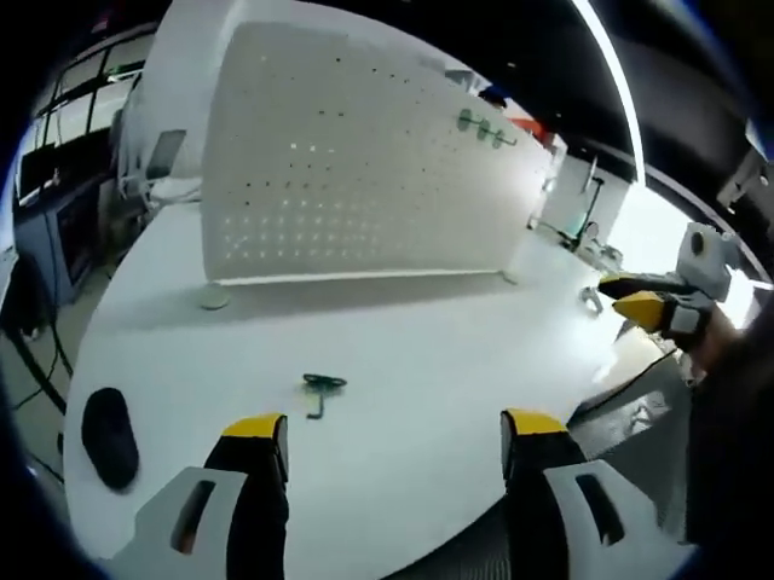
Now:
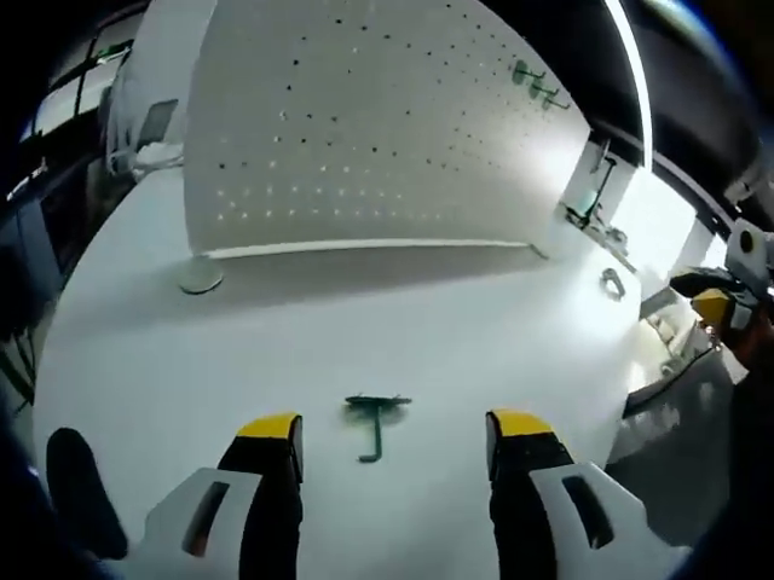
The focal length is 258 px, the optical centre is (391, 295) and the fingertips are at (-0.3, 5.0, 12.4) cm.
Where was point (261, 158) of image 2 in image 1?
[267, 203]
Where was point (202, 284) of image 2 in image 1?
[215, 303]
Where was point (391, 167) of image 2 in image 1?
[371, 211]
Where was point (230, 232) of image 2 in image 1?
[238, 265]
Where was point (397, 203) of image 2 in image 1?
[379, 240]
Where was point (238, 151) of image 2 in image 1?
[248, 194]
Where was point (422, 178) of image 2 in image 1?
[399, 216]
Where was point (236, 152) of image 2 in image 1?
[246, 195]
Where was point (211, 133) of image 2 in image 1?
[226, 177]
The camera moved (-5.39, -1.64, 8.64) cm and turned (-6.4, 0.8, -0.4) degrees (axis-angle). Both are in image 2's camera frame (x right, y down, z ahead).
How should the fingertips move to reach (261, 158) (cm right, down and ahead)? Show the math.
In image 1: (267, 203)
Lens distortion: too large to triangulate
Estimated depth ≈ 19.2 cm
Right of the camera ≈ -12.0 cm
Down from the camera ≈ -12.6 cm
From the fingertips = (right, down, depth) - fingertips = (-12.0, -12.6, 19.2) - (-0.3, 5.0, 12.4) = (-11.7, -17.6, 6.8) cm
Between the fingers? no
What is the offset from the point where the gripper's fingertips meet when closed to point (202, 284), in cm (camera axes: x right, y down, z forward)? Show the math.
In image 1: (215, 303)
Lens distortion: too large to triangulate
Estimated depth ≈ 19.8 cm
Right of the camera ≈ -18.0 cm
Down from the camera ≈ -1.0 cm
From the fingertips = (right, down, depth) - fingertips = (-18.0, -1.0, 19.8) - (-0.3, 5.0, 12.4) = (-17.7, -6.0, 7.4) cm
Between the fingers? no
